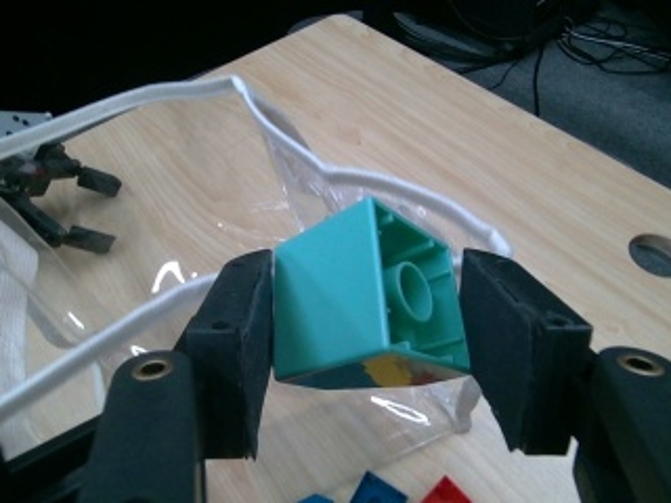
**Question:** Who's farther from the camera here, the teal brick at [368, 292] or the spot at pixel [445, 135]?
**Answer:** spot at pixel [445, 135]

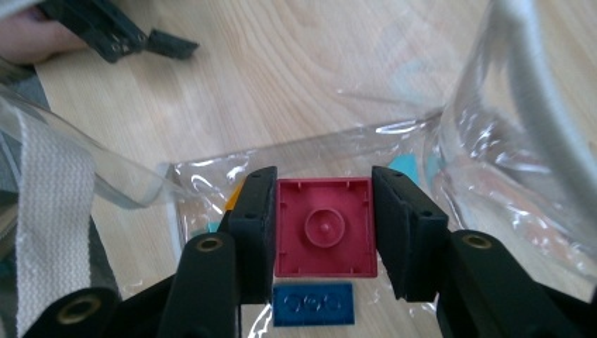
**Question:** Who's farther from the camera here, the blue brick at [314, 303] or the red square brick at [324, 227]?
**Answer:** blue brick

